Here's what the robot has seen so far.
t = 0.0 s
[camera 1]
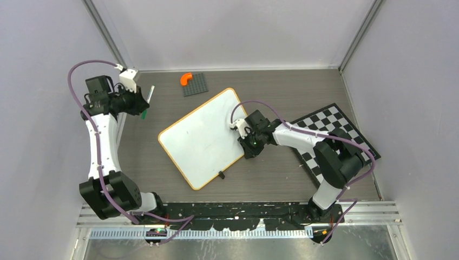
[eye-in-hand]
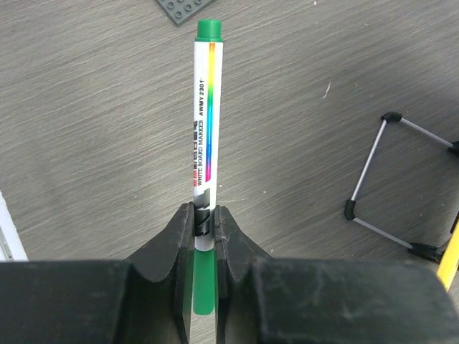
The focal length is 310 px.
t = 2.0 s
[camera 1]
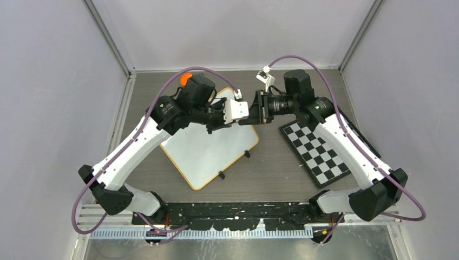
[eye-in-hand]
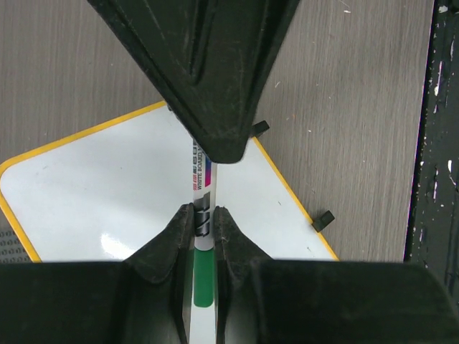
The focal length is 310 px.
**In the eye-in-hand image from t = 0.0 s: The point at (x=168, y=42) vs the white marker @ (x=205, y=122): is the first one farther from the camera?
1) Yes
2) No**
1) Yes

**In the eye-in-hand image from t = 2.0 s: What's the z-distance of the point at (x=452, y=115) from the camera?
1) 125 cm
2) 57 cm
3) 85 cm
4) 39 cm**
4) 39 cm

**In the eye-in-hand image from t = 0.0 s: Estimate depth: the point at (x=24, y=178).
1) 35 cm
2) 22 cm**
1) 35 cm

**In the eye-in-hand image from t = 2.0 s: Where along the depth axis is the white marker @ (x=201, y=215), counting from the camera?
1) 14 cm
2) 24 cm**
1) 14 cm

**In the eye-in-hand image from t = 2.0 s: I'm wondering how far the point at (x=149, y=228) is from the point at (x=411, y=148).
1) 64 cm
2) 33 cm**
2) 33 cm

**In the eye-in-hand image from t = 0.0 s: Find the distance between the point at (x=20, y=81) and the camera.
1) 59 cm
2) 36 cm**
2) 36 cm

